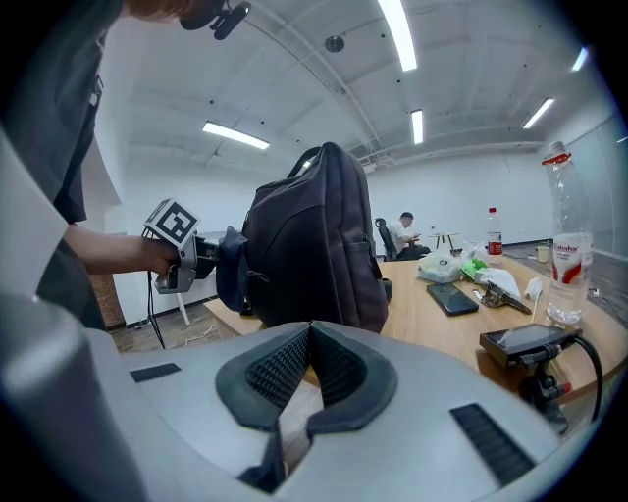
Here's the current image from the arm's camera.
Q: Do you think point 363,122 or point 389,166 is closer to the camera?
A: Point 363,122
Q: Do you think point 444,249 or point 324,126 is closer to the camera?
A: Point 444,249
Q: Do you think point 230,167 or point 278,175 is closer to the camera?
A: Point 230,167
Q: How far is point 420,214 from where the picture was taken?
A: 11.6 feet
Q: How far does point 230,167 sit from point 278,175?
A: 5.0 feet
Q: Give me the direct distance from point 363,122 to point 324,126.
A: 3.0 feet
Q: Any idea how far point 420,214 is from point 389,166?
A: 5.5 feet
